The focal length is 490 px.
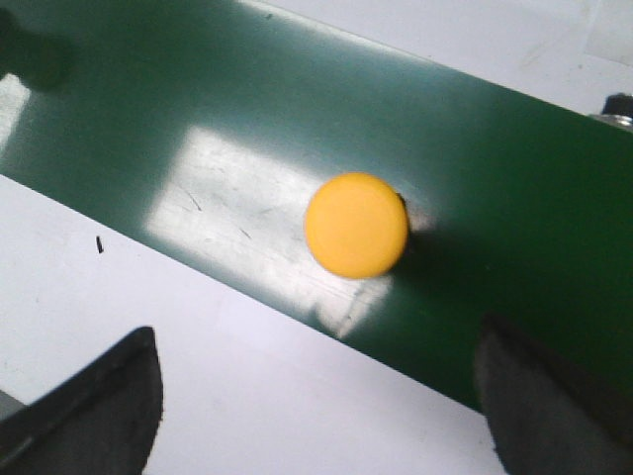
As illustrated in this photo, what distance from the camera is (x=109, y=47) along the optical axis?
0.926 ft

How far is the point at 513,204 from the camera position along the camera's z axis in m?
0.234

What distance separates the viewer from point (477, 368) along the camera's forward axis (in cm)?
11.6

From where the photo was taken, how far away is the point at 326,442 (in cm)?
31.8

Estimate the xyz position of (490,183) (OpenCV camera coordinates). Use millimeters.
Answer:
(85, -20, 236)

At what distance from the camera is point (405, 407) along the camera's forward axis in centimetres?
30.9

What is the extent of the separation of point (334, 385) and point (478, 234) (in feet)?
0.477

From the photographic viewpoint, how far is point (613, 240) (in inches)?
8.85

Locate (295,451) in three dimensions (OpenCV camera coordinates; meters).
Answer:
(-0.012, 0.148, 0.322)

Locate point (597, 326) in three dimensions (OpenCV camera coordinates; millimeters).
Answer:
(130, 46, 225)

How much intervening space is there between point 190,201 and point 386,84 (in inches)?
4.76

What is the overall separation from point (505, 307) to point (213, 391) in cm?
20.4

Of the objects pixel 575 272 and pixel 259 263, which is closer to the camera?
pixel 575 272

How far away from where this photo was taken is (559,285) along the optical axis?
22.9 centimetres

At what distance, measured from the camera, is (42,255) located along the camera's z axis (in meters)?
0.367

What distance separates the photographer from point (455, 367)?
23.6cm

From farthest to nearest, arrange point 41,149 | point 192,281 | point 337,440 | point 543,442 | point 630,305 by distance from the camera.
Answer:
point 192,281
point 337,440
point 41,149
point 630,305
point 543,442

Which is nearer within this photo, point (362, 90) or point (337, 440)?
point (362, 90)

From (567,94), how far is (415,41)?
0.317ft

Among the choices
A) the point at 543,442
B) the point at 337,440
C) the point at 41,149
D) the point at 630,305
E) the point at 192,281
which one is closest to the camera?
the point at 543,442

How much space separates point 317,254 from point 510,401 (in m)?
0.069

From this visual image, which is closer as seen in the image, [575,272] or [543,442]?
[543,442]

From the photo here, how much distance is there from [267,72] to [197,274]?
0.498ft
